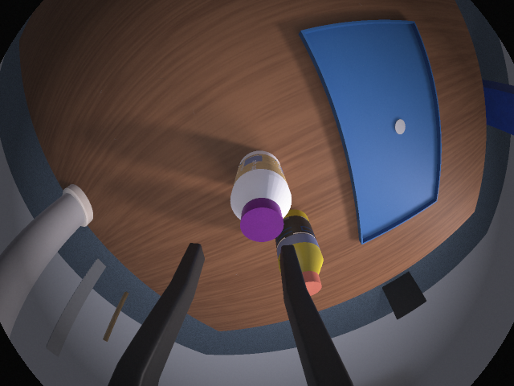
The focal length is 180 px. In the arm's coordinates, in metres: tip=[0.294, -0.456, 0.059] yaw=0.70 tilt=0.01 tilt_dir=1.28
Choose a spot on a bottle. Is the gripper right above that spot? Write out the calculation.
Bottle: at (260, 196)
Going straight down, the gripper lands at: (243, 224)
Error right in the image ≈ 0.012 m
Error up in the image ≈ 0.014 m
Image right, in the arm's axes = (cos(yaw), sin(yaw)) = (cos(0.70), sin(0.70)) = (0.765, 0.644)
Image up, in the arm's axes = (-sin(yaw), cos(yaw)) = (-0.644, 0.765)
Move = error right × image right + error up × image up = 0.012 × (0.765, 0.644) + 0.014 × (-0.644, 0.765) = (0.000, 0.018) m
Target = tip + move = (0.294, -0.456) + (0.000, 0.018) = (0.294, -0.438) m
Distance to move = √(0.000² + 0.018²) = 0.018 m
Lined up (within 0.02 m)? 0.018 < 0.02, so yes
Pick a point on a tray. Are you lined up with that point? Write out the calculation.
Tray: at (371, 112)
Going straight down, the gripper lands at: (243, 224)
Error right in the image ≈ 0.149 m
Error up in the image ≈ 0.082 m
Image right, in the arm's axes = (cos(yaw), sin(yaw)) = (cos(0.70), sin(0.70)) = (0.765, 0.644)
Image up, in the arm's axes = (-sin(yaw), cos(yaw)) = (-0.644, 0.765)
Move = error right × image right + error up × image up = 0.149 × (0.765, 0.644) + 0.082 × (-0.644, 0.765) = (0.061, 0.159) m
Target = tip + move = (0.294, -0.456) + (0.061, 0.159) = (0.355, -0.297) m
Distance to move = √(0.061² + 0.159²) = 0.170 m
Lined up (within 0.02 m)? 0.170 ≥ 0.02, so no
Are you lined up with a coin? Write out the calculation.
Coin: at (399, 126)
Going straight down, the gripper lands at: (243, 224)
Error right in the image ≈ 0.201 m
Error up in the image ≈ 0.073 m
Image right, in the arm's axes = (cos(yaw), sin(yaw)) = (cos(0.70), sin(0.70)) = (0.765, 0.644)
Image up, in the arm's axes = (-sin(yaw), cos(yaw)) = (-0.644, 0.765)
Move = error right × image right + error up × image up = 0.201 × (0.765, 0.644) + 0.073 × (-0.644, 0.765) = (0.107, 0.185) m
Target = tip + move = (0.294, -0.456) + (0.107, 0.185) = (0.401, -0.271) m
Distance to move = √(0.107² + 0.185²) = 0.214 m
Lined up (within 0.02 m)? 0.214 ≥ 0.02, so no
